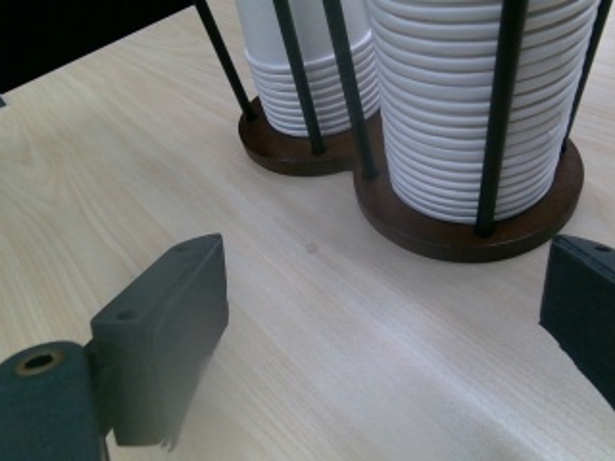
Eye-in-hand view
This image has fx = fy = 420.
Which of point x=464, y=223 or point x=435, y=143 is the shorter distance from the camera?
Point x=435, y=143
Can you tell how far point x=54, y=302 is from the camera? I need it in centimeters.
22 cm
Can you tell how far point x=531, y=379 is from the camera? I need it in centimeters.
13 cm
In terms of distance to the camera, which is greater: point x=531, y=116 or point x=433, y=225?
Point x=433, y=225
Find the distance between point x=133, y=193 and the camera. I need it in centimeters.
27 cm
Give an estimate of the distance between point x=435, y=143 and point x=464, y=223. I need it in centimeters.
4 cm
